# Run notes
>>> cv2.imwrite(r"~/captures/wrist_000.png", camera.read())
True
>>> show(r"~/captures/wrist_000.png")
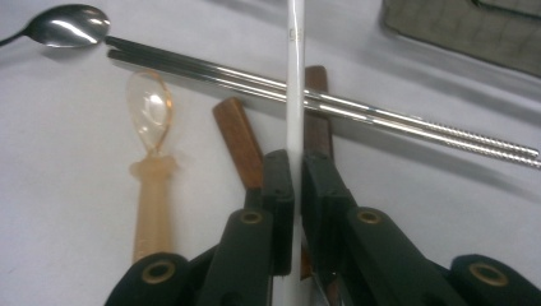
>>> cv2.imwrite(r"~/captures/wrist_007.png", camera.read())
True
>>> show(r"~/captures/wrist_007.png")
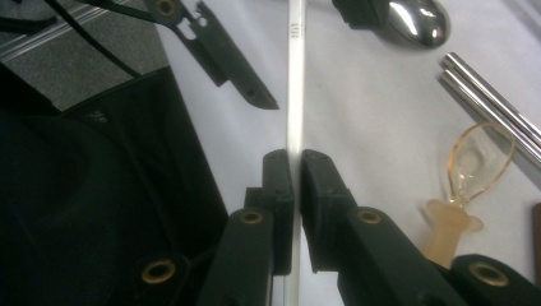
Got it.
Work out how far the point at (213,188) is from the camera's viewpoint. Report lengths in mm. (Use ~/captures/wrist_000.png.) 149 mm
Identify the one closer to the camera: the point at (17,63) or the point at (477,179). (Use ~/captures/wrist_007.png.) The point at (477,179)
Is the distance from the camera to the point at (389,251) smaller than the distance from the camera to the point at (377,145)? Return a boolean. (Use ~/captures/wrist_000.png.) True
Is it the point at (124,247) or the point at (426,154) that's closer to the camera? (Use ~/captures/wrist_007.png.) The point at (426,154)
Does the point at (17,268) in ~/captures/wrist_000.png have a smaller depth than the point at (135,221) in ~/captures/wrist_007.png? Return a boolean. True
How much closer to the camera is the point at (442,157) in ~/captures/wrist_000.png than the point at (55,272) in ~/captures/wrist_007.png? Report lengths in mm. 43 mm
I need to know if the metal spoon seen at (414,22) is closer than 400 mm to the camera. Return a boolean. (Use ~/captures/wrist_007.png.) True
